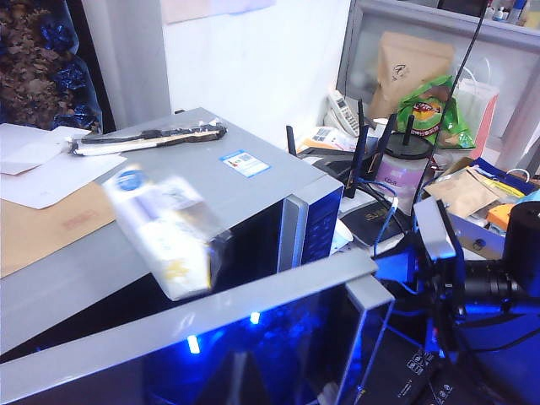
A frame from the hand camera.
[request] Along the viewing direction, how far away is pixel (524, 313) in centimeters?
[reply] about 39 centimeters
[request] Pixel (34, 67) is how far from the camera in centimeters?
[reply] about 62 centimeters
[request] Depth reading at pixel (306, 260) in centimeters?
[reply] about 55 centimeters
[request] i need the depth for pixel (426, 255)
(in centimeters)
[reply] about 42 centimeters
[request] Of pixel (279, 166) and pixel (34, 337), which has the smaller depth?
[reply] pixel (34, 337)
[request] is pixel (18, 294) further away than 20 centimeters from cam
Return a boolean.
[reply] true
[request] What's the spatial distance between pixel (524, 313) and pixel (18, 294) in centimeters?
[reply] about 48 centimeters
